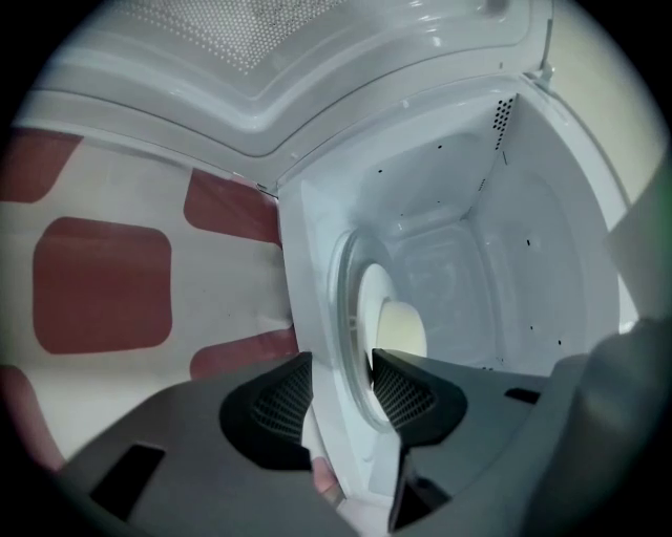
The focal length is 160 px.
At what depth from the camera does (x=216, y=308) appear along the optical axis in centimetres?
8.7

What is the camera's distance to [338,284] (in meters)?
0.12

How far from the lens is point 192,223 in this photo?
0.08 m

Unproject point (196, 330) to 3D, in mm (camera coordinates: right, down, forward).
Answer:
(-83, 35, 72)

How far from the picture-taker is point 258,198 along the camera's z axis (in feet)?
0.44

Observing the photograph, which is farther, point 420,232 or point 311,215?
point 420,232

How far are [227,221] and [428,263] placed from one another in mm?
323

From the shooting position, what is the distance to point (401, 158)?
122 millimetres

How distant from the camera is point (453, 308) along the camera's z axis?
10.23 inches

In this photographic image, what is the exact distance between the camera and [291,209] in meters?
0.12

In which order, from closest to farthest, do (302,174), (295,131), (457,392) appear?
(457,392), (295,131), (302,174)

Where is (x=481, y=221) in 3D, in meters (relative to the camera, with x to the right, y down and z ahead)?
(0.234, -0.081, 0.199)

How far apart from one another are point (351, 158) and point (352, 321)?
0.398 ft

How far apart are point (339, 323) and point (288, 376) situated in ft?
0.16

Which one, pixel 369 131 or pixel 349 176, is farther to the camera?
pixel 349 176

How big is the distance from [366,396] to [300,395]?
0.160ft

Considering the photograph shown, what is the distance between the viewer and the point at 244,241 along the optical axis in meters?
0.12

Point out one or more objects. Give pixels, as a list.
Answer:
- pale food (408, 335)
- glass turntable (349, 305)
